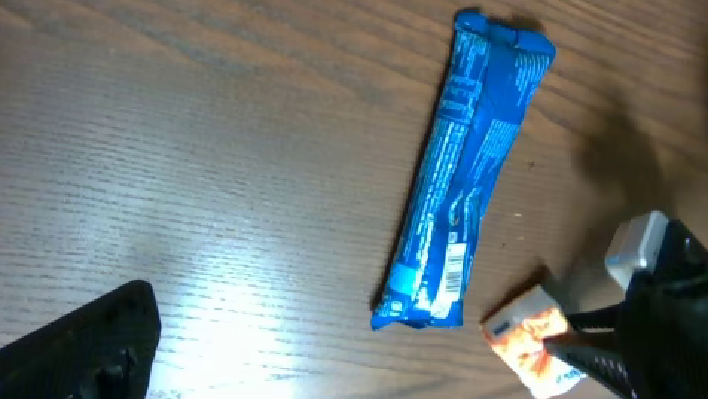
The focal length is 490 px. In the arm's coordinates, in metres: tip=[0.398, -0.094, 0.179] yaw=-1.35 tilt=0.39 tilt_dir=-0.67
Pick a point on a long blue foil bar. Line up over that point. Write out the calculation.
Long blue foil bar: pixel (501, 58)
Where the gripper would land: (279, 131)
Offset right in the picture: about 0.120 m
Offset up in the picture: about 0.041 m
Picture right, in the arm's axes = (cos(yaw), sin(yaw)) = (cos(-1.35), sin(-1.35)) = (0.219, -0.976)
Picture up, in the arm's axes = (-sin(yaw), cos(yaw)) = (0.976, 0.219)
Move = offset right * picture right + offset up * picture up = 0.120 * (0.219, -0.976) + 0.041 * (0.976, 0.219) = (0.066, -0.108) m
Goal = tip + move = (0.398, -0.094) + (0.066, -0.108) = (0.464, -0.202) m
Length of the move = sqrt(0.066^2 + (-0.108)^2) = 0.127 m
Lined up before moving (within 0.02 m)? 0.127 >= 0.02, so no
